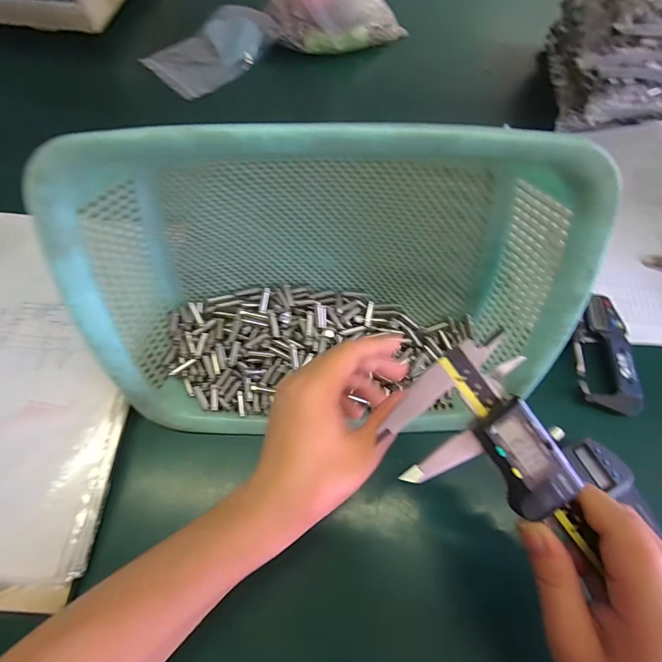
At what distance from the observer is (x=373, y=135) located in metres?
0.163

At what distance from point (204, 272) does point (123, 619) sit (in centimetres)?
21.8

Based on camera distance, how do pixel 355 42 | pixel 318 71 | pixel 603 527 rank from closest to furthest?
pixel 603 527
pixel 355 42
pixel 318 71

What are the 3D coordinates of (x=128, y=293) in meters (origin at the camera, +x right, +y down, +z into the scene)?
(-0.138, -0.026, 0.255)

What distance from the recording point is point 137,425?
30.7cm

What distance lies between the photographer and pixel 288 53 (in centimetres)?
57.8

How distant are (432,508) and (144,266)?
0.322 m

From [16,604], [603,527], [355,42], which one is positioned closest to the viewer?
[603,527]

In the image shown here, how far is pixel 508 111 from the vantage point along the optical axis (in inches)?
24.03

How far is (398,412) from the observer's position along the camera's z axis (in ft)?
0.622

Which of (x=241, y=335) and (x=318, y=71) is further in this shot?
(x=318, y=71)

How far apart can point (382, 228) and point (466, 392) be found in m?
0.138

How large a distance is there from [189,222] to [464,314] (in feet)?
0.746

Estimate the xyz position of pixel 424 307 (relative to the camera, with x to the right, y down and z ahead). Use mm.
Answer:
(77, -19, 308)

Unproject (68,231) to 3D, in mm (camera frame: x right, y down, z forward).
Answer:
(-138, -52, 196)

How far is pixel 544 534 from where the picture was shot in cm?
18.8

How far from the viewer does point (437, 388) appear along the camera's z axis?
7.41 inches

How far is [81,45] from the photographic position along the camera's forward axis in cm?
58.7

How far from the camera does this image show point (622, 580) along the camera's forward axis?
169mm

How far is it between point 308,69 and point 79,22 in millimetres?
326

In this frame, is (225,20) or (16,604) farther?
(225,20)

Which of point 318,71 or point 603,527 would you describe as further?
point 318,71

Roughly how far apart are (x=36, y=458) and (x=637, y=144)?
670 millimetres
